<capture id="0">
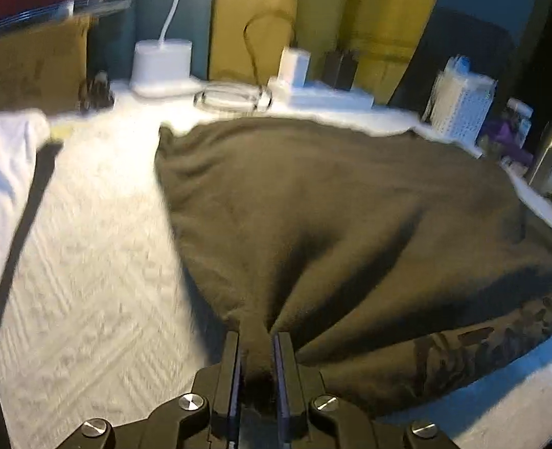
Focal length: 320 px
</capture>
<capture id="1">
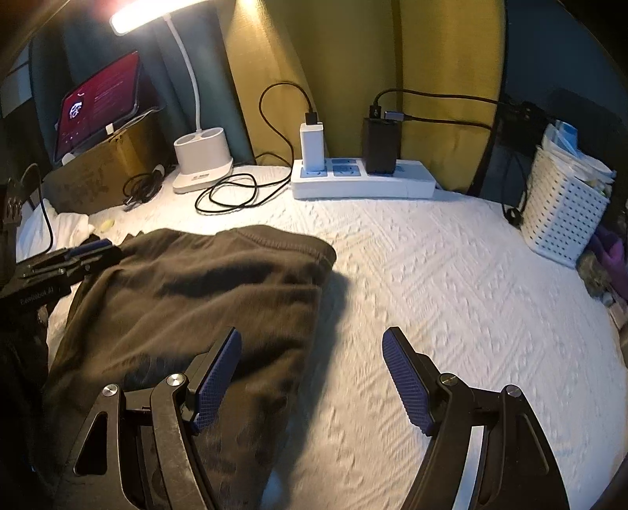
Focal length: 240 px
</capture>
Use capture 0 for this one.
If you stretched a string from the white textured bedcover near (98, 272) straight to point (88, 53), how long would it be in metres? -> Roughly 0.416 m.
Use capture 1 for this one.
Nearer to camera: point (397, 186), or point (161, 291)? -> That would be point (161, 291).
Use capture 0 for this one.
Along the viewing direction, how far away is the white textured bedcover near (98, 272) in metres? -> Around 0.173 m.
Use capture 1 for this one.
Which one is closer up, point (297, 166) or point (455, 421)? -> Closer: point (455, 421)
